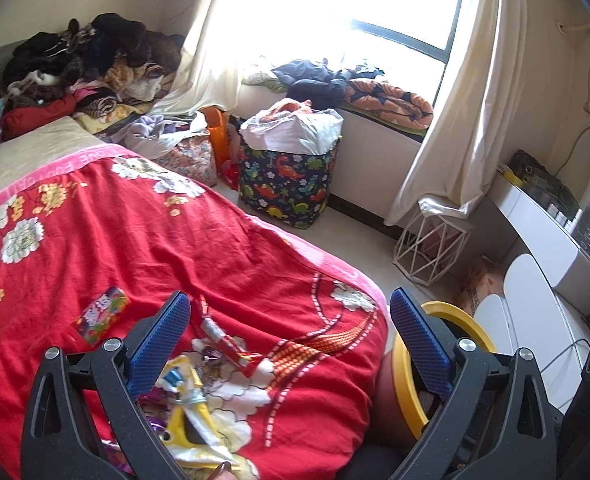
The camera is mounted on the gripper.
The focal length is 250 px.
Could you figure out which of the flat colourful packet at (x=103, y=320) and the red flowered bedspread at (x=134, y=244) is farther away?
Answer:
the red flowered bedspread
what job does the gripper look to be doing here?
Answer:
It looks to be picking up wrappers and packets from the bed, likely to put them in the yellow-rimmed bin.
Estimate the camera's range to the red wrapper at (x=226, y=343). Measure in cm.
Answer:
23.0 cm
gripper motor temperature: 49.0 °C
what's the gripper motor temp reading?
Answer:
49.0 °C
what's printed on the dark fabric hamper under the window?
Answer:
It has a colourful cartoon dinosaur print on a dark background.
Give the depth of the dinosaur-print basket at (x=287, y=184) relative to the camera. Measure in cm.
Answer:
117.2 cm
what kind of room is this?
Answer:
It's a cluttered bedroom with a bed near a bright window.
